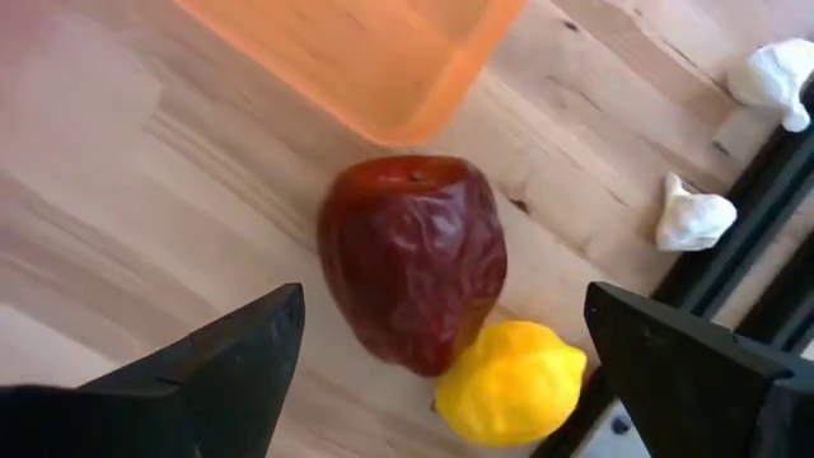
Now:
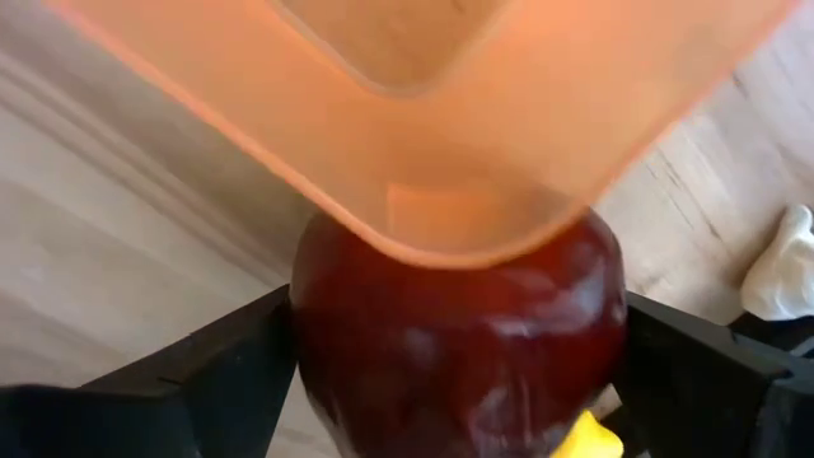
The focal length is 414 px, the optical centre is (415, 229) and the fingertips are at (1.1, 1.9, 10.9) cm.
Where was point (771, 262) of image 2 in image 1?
[665, 214]
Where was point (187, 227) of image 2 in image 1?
[268, 215]
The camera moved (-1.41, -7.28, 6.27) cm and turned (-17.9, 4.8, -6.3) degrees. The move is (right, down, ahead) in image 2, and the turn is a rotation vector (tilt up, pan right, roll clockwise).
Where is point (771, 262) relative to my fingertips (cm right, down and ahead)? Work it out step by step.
Match in image 1: (665, 214)
Lens distortion: small
Corrected for the turn = (665, 214) rotated by (17.9, -4.8, 6.3) degrees = (638, 109)
Disparity in y = 109 − 262 = -153 px
Pixels from centre = 109 − 229 = -120 px
Depth = (focal length × move down − pixels from centre × move ahead) ÷ disparity = (414 × (-7.28) − (-120) × 6.27) ÷ (-153) = (-3013.92 − (-752.4)) ÷ (-153) = -2261.52 ÷ (-153) = 14.8 cm
Right of the camera ≈ 12.9 cm
Down from the camera ≈ 1.2 cm
Offset = (right, down, depth) − fingertips = (12.9, 1.2, 14.8) − (1.1, 1.9, 10.9) = (11.8, -0.7, 3.9) cm
Between the fingers? no
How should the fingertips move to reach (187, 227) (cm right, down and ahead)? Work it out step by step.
Match in image 1: (268, 215)
Lens distortion: small
Corrected for the turn = (268, 215) rotated by (17.9, -4.8, 6.3) degrees = (226, 56)
Disparity in y = 56 − 227 = -171 px
Pixels from centre = 56 − 229 = -173 px
Depth = (focal length × move down − pixels from centre × move ahead) ÷ disparity = (414 × (-7.28) − (-173) × 6.27) ÷ (-171) = (-3013.92 − (-1084.71)) ÷ (-171) = -1929.21 ÷ (-171) = 11.3 cm
Right of the camera = (x − centre x) × depth ÷ focal length = (187 − 415) × 11.3 ÷ 414 = -6.2 cm
Down from the camera = (y − centre y) × depth ÷ focal length = (227 − 229) × 11.3 ÷ 414 = -0.1 cm
Offset = (right, down, depth) − fingertips = (-6.2, -0.1, 11.3) − (1.1, 1.9, 10.9) = (-7.3, -2.0, 0.4) cm
Between the fingers? no
